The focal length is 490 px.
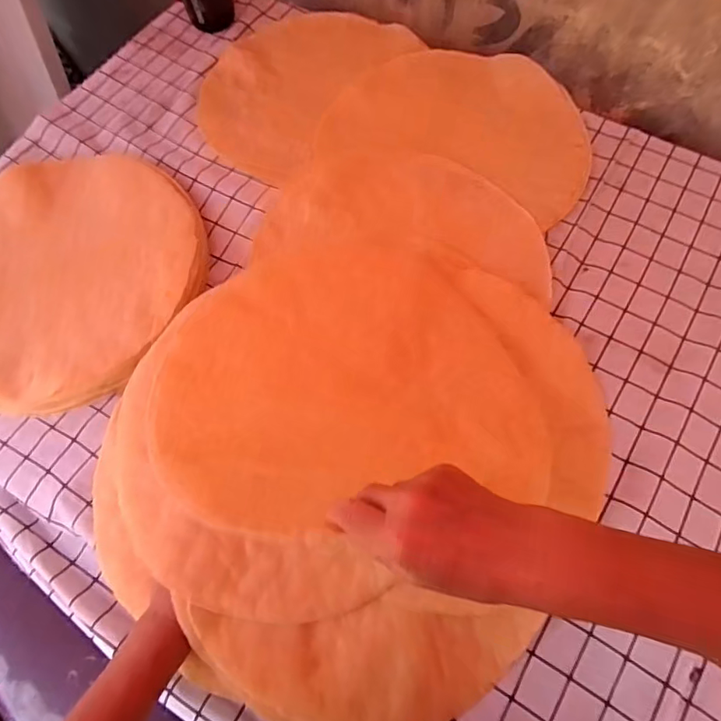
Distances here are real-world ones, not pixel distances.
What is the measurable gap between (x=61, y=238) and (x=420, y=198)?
0.471 meters

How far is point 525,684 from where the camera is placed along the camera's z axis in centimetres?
43.7

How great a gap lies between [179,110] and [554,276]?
0.590 m

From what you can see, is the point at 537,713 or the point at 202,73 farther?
the point at 202,73

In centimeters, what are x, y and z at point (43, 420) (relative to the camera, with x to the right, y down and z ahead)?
(-37.1, 7.0, 55.3)

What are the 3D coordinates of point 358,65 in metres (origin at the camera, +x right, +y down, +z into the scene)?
(-0.005, -0.440, 0.731)

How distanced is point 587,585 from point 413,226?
0.458 m

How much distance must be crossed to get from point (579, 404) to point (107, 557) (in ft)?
1.641

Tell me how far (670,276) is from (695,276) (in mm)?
28

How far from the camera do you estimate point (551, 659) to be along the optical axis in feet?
1.461

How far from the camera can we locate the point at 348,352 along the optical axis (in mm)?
487

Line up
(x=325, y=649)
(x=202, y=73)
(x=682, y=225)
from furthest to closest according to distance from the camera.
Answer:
(x=202, y=73)
(x=682, y=225)
(x=325, y=649)

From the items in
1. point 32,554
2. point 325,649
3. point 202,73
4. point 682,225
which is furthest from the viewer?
point 202,73

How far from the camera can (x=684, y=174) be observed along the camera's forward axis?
657 mm

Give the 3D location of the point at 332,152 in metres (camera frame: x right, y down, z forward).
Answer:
(-0.040, -0.284, 0.667)

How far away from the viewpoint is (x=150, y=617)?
1.366 ft

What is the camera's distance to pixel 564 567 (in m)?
0.263

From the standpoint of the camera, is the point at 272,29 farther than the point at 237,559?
Yes

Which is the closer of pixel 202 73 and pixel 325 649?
pixel 325 649

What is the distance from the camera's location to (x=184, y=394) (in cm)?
43.3

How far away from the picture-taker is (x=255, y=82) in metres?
0.736

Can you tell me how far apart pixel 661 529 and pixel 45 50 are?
1.342 meters

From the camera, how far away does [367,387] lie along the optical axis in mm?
474
